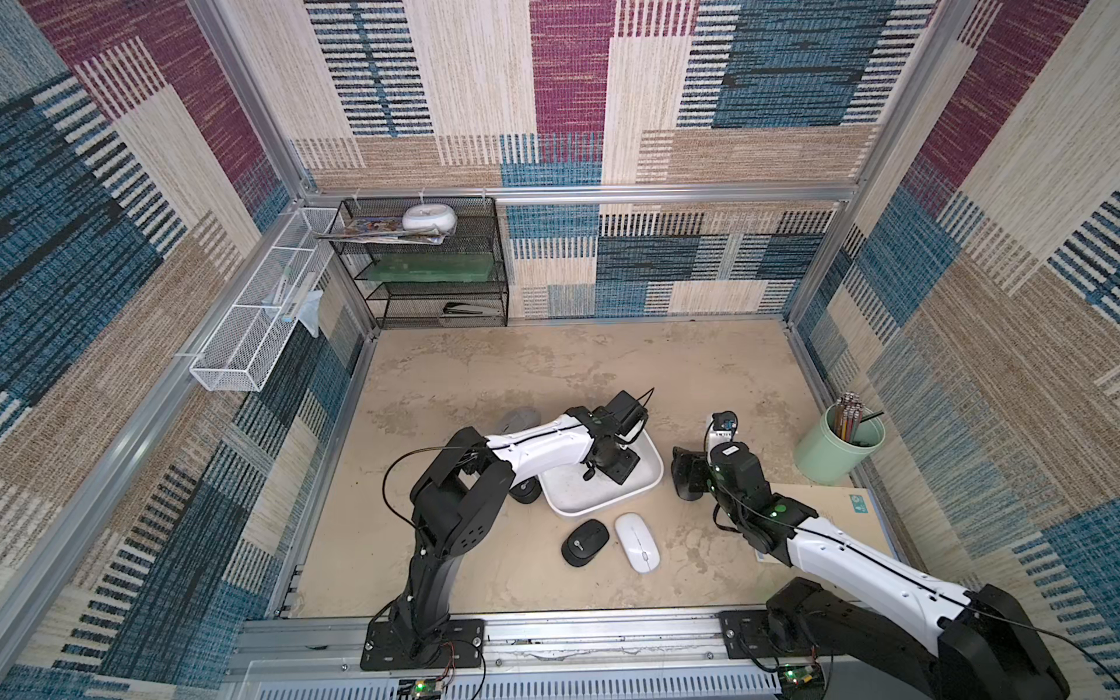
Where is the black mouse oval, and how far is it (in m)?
(583, 542), 0.835 m
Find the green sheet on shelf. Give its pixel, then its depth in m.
(384, 268), 1.013 m
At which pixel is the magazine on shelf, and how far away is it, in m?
(382, 228), 0.936 m
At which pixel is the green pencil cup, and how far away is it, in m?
(833, 450), 0.830 m
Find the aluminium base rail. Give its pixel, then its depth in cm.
(732, 654), 72.9 cm
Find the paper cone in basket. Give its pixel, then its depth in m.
(308, 303), 0.801 m
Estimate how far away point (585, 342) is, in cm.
119.1
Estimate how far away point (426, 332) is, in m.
1.22
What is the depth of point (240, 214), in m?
0.78
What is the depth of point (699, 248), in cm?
110.6
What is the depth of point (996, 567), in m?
0.69
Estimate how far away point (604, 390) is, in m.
1.08
